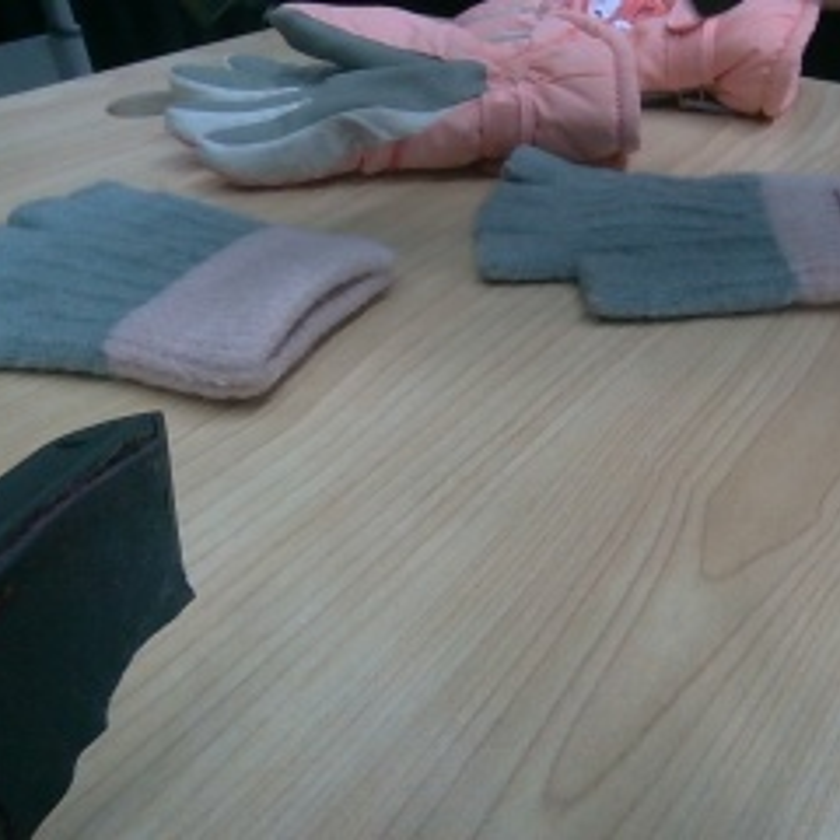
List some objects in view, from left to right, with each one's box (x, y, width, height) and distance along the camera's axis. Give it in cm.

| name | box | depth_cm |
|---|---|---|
| pink padded glove | [168, 4, 472, 182] | 31.9 |
| pink padded glove | [458, 0, 361, 116] | 35.4 |

